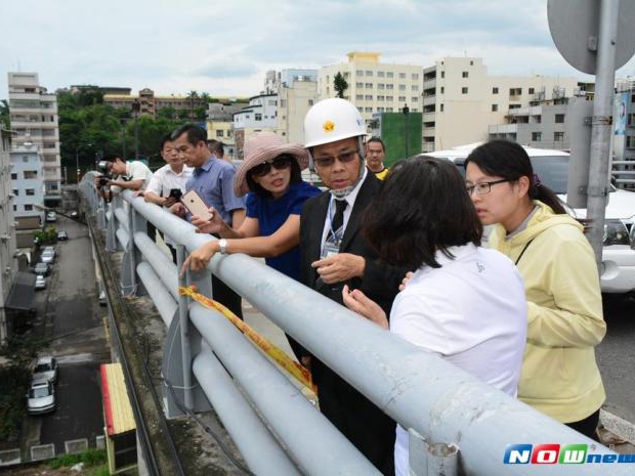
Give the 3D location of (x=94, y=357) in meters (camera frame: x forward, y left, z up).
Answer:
(34.55, 12.69, -6.82)

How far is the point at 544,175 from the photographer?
273 inches

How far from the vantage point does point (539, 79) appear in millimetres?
70705

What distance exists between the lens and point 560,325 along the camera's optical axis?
2280 millimetres

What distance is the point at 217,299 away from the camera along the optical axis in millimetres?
4060

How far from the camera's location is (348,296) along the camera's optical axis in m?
1.96

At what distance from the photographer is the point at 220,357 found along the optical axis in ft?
8.20

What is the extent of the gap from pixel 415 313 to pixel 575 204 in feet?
7.91

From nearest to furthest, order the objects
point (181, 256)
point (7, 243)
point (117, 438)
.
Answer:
point (181, 256), point (117, 438), point (7, 243)

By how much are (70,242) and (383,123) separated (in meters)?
36.7

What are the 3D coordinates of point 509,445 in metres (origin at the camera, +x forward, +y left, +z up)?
(0.88, -0.28, -0.30)

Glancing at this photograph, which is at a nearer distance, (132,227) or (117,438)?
(132,227)

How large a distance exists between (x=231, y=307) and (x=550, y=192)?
2.28 meters

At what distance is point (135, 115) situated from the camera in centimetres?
1956

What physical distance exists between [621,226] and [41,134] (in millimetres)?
80570

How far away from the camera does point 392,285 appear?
88.2 inches

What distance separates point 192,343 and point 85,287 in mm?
47852

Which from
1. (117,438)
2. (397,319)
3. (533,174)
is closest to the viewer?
(397,319)

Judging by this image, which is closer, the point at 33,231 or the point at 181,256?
the point at 181,256

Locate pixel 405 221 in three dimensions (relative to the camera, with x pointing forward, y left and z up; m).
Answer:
(1.72, -0.25, 0.05)

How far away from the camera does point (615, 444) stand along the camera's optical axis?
368cm

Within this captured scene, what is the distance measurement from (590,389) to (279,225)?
1.82 m
